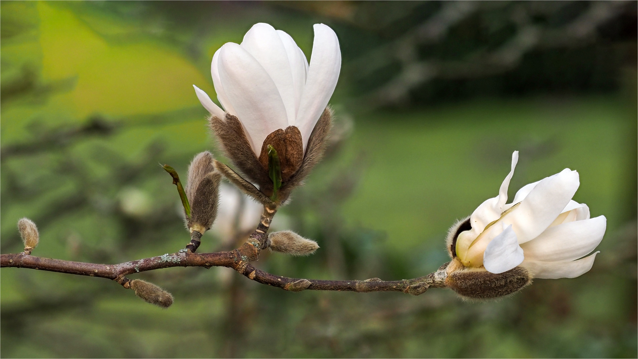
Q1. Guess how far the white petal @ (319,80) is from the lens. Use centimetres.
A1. 26.8 cm.

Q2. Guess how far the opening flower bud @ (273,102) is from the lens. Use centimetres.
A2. 26.5 cm.

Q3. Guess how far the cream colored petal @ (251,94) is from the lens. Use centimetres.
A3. 26.3 cm.

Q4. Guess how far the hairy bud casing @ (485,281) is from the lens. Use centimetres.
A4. 26.4 cm.

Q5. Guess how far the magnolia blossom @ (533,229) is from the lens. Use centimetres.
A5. 25.9 cm.

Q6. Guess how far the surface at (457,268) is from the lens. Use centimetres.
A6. 27.5 cm.

